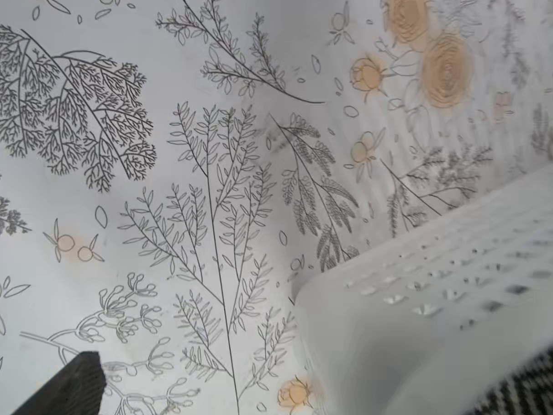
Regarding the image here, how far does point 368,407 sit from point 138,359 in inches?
4.26

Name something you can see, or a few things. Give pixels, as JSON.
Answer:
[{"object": "basket wall", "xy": [404, 315]}]

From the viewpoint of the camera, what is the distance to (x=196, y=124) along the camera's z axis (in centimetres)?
13.6

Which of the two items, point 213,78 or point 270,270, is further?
point 270,270

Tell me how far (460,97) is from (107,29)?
198mm

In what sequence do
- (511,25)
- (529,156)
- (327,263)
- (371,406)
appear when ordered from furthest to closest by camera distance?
(529,156), (511,25), (327,263), (371,406)

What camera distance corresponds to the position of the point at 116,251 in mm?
132

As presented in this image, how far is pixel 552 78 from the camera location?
0.232 m

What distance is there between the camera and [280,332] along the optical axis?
0.583 feet

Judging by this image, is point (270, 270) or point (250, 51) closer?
point (250, 51)

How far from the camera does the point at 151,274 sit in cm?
14.1

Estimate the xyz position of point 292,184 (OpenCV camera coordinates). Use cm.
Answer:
(0.7, -1.1, 16.4)

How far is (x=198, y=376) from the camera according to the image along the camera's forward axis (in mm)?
161

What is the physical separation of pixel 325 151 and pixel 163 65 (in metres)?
0.091

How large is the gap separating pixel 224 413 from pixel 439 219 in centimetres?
16.8

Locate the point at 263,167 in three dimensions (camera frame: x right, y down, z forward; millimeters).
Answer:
(-8, -19, 155)

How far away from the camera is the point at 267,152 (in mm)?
154

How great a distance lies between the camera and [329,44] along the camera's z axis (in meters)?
0.158
